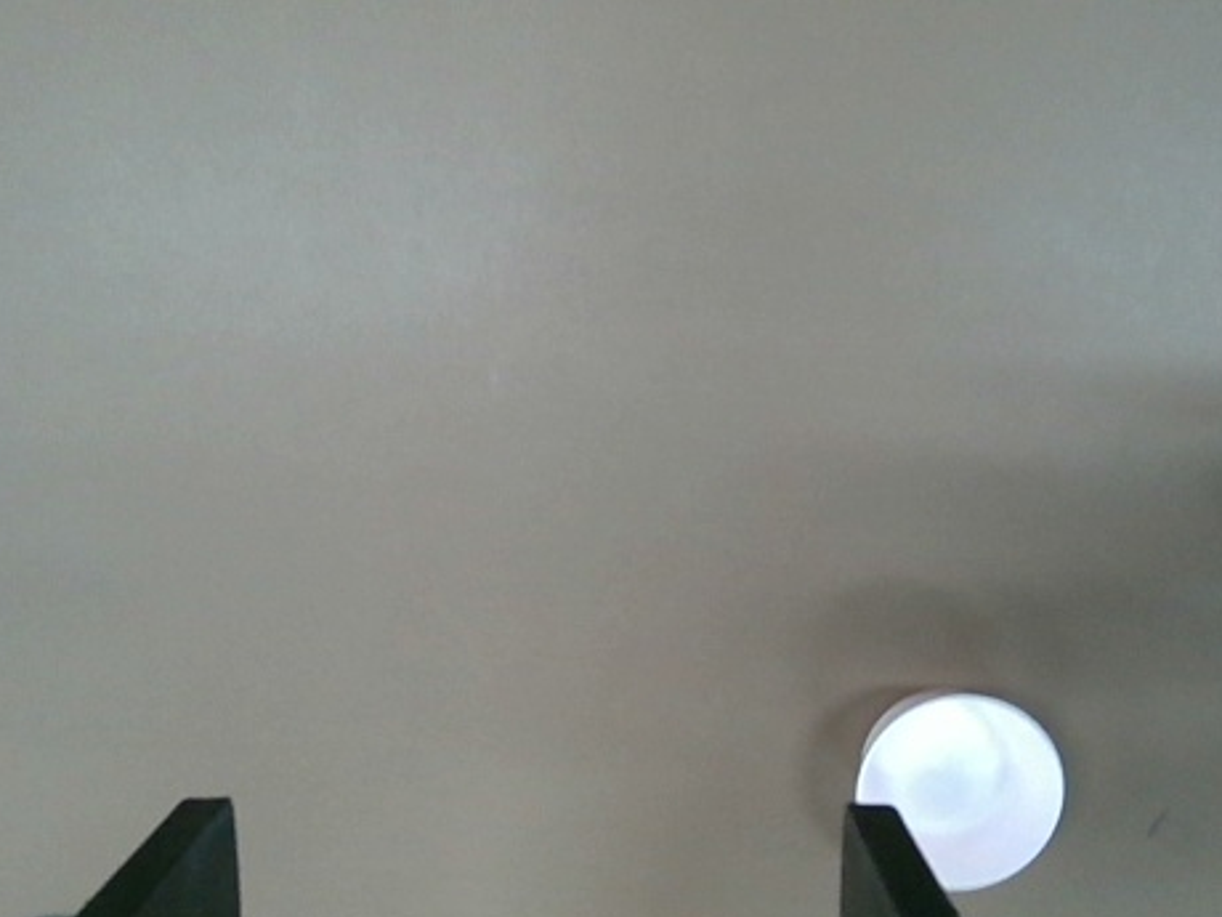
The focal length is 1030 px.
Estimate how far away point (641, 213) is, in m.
0.595
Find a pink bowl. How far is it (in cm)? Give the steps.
Location: (960, 793)
Edge pixels: (890, 708), (1039, 852)
Size in pixels = √((1039 − 890)² + (852 − 708)²) = 207 px
Physical size ≈ 12.1 cm
Distance = focal length × physical size ÷ size in pixels = 1030 × 12.1 ÷ 207 = 60.2 cm
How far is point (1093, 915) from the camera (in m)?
0.630
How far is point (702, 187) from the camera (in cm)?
59.1
